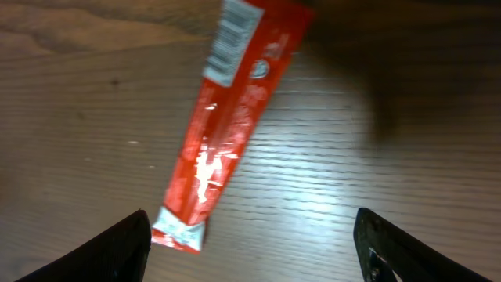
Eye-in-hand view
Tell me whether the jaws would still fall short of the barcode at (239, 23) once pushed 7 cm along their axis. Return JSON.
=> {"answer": false}
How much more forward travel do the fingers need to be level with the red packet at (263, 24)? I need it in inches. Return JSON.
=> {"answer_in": 1.4}
